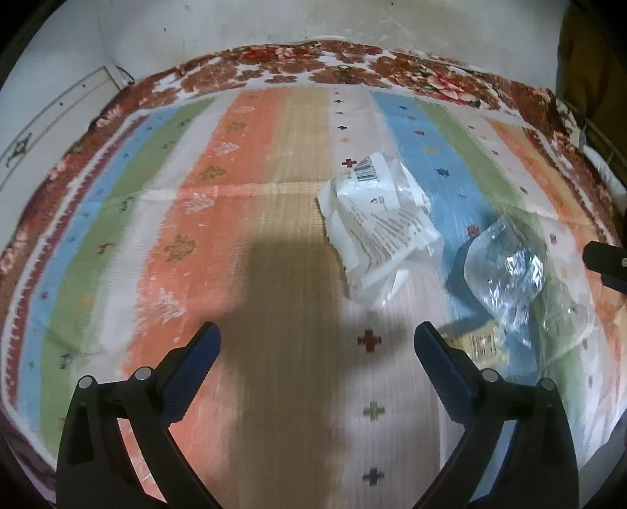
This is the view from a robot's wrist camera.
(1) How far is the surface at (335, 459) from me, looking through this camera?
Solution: Approximately 13.2 centimeters.
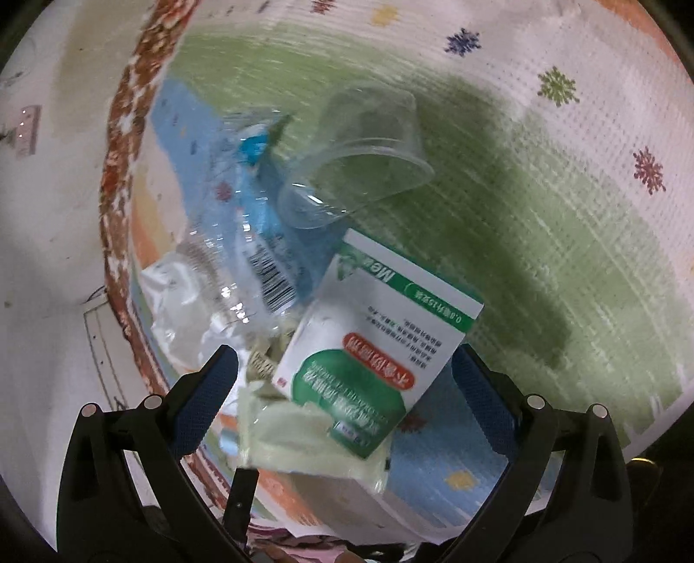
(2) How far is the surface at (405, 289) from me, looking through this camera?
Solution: Approximately 10.0 centimeters.
